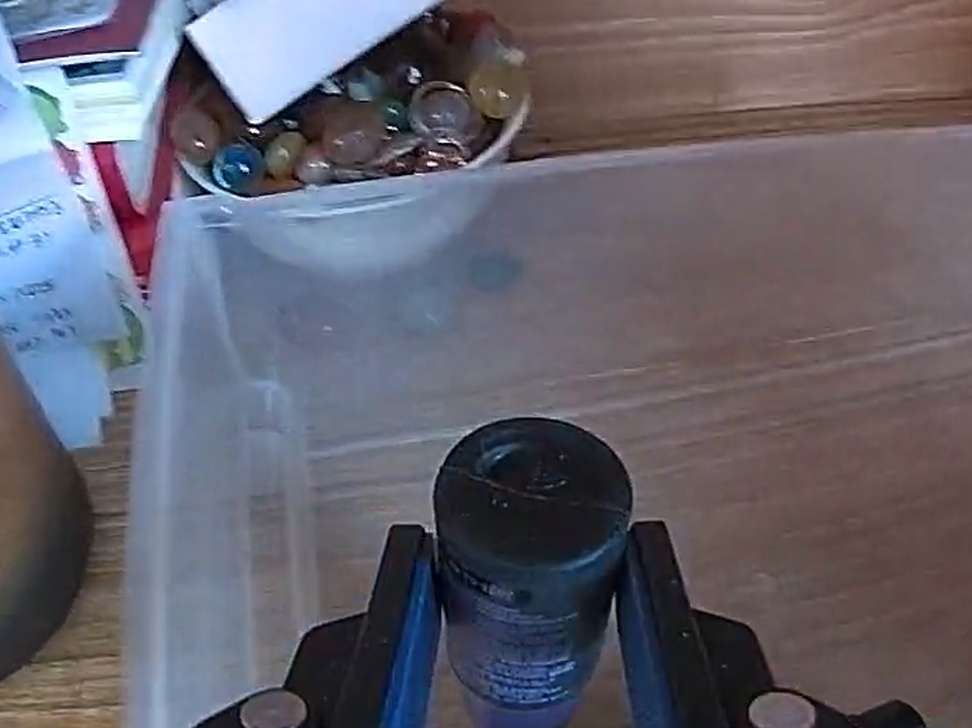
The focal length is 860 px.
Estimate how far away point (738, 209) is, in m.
0.217
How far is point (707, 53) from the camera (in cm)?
32.9
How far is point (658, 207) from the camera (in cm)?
21.0
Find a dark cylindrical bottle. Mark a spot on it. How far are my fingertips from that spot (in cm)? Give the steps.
Where the fingertips would meet: pixel (532, 562), depth ≈ 13.1 cm
Dark cylindrical bottle: pixel (530, 501), depth ≈ 10.9 cm
Forward = object depth − fingertip depth = 10.9 − 13.1 = -2.2 cm
Right of the fingertips ≈ 0.0 cm
Down from the fingertips ≈ -1.4 cm
Straight-line distance = √(forward² + right² + down²) = √((-2.2)² + 0.0² + (-1.4)²) = 2.6 cm
